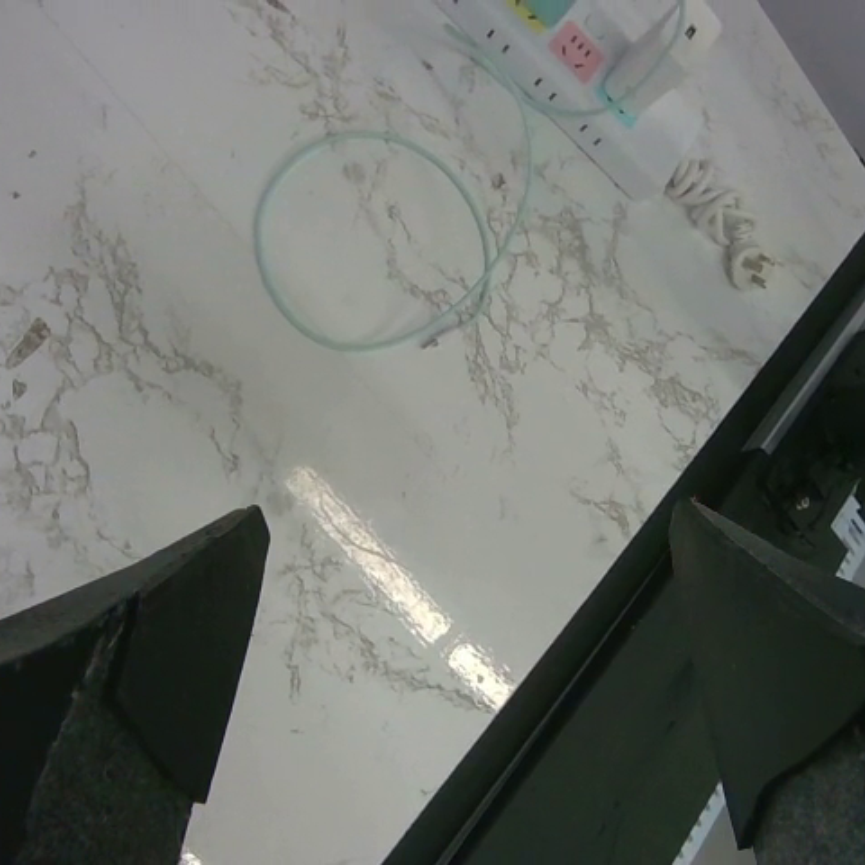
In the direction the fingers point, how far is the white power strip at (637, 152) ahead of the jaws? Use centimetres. 37.5 centimetres
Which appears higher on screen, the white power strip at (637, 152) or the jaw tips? the white power strip at (637, 152)
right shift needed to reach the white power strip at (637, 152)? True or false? true
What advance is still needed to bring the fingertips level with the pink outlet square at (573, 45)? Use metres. 0.409 metres
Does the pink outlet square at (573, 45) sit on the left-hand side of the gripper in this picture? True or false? false
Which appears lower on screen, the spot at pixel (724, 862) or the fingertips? the spot at pixel (724, 862)
